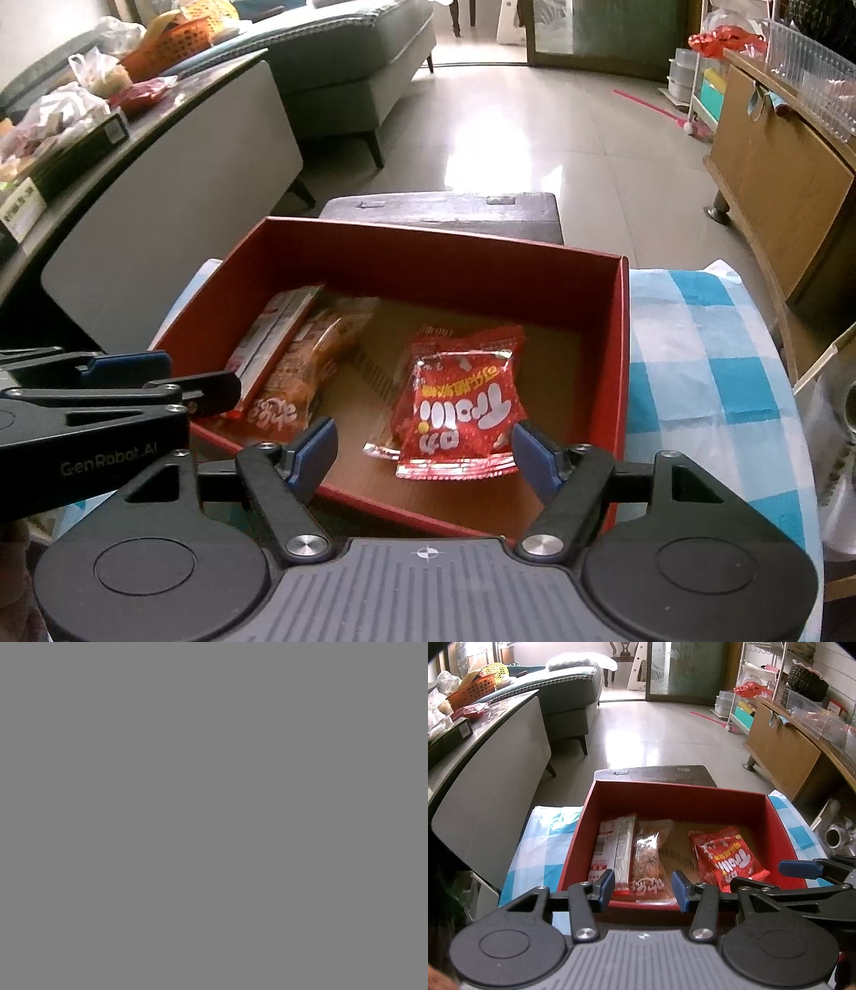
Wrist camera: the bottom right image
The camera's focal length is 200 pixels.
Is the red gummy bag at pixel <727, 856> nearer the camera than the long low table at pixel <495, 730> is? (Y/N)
Y
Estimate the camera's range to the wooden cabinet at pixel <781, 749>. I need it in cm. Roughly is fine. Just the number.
58
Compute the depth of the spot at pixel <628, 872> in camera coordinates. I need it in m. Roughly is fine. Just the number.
0.23
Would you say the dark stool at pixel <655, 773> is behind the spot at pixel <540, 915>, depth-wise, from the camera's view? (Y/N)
Y
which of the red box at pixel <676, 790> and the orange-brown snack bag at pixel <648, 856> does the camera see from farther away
red box
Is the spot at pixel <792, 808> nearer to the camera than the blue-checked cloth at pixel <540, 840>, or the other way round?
blue-checked cloth at pixel <540, 840>
